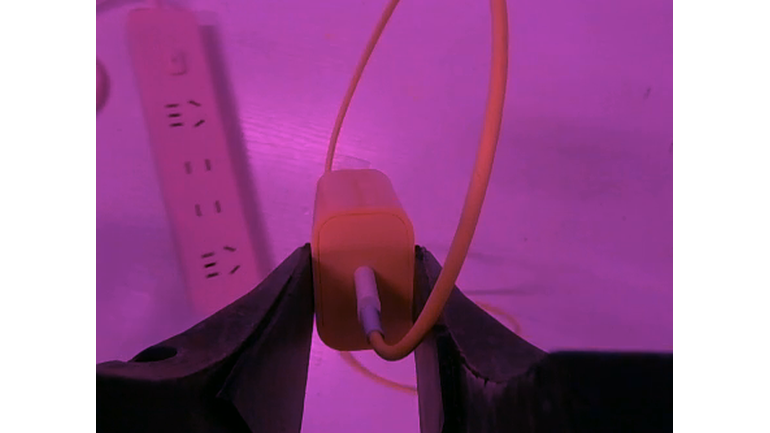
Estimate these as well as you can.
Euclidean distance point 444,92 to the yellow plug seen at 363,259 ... 227 mm
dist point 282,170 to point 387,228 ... 231 mm
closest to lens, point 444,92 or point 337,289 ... point 337,289
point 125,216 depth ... 365 mm
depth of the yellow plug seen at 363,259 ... 137 mm
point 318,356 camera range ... 349 mm
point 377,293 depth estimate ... 132 mm
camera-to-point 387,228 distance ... 135 mm
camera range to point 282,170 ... 352 mm
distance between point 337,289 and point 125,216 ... 285 mm
